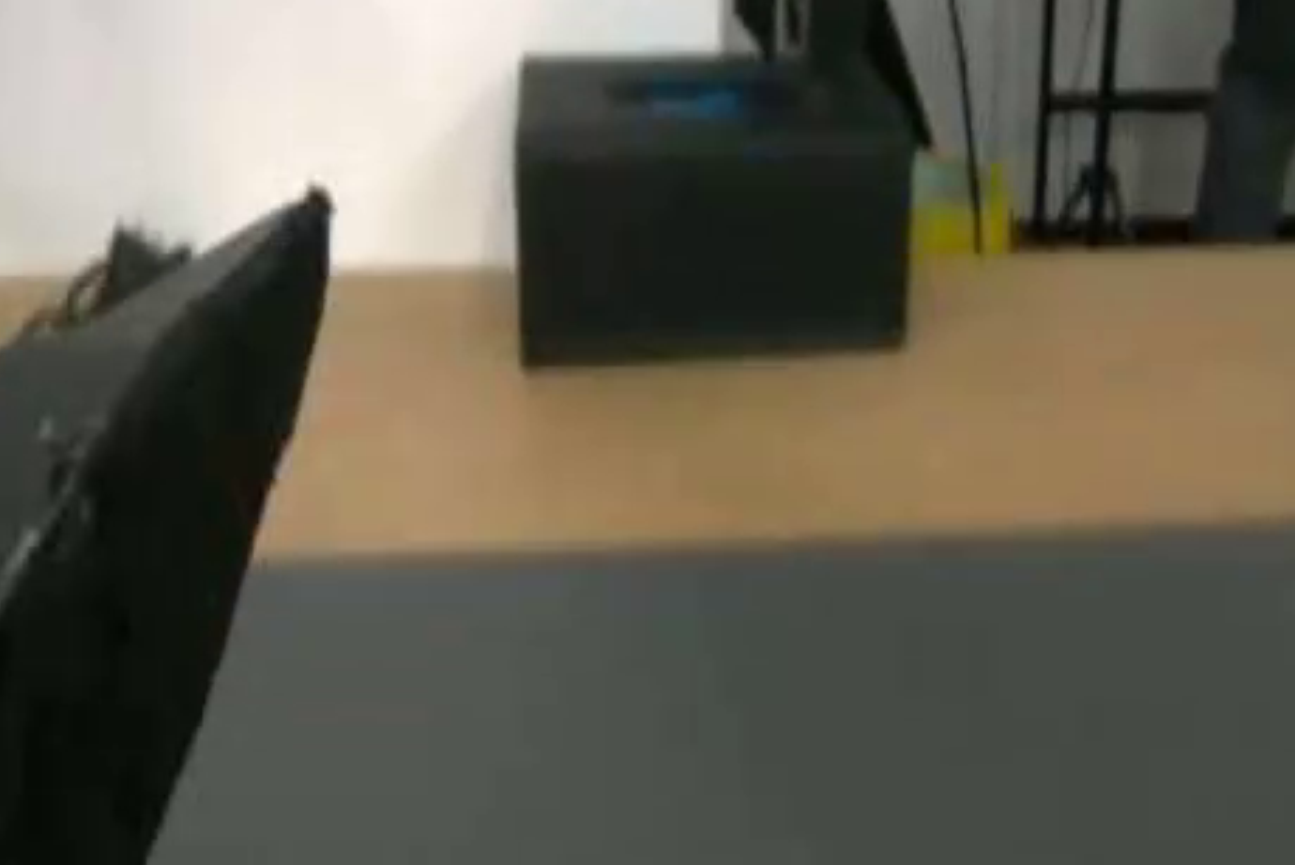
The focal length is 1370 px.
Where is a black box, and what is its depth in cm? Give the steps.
Pixel: (710, 201)
Opposite edges: (519, 212), (907, 212)
Size in pixels = 907 − 519 = 388 px
Real size ≈ 19.4 cm
Depth = focal length × real size / size in pixels = 1370 × 19.4 / 388 = 68.5 cm
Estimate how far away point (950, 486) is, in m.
0.61
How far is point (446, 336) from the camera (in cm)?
72.4
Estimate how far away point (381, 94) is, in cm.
78.3
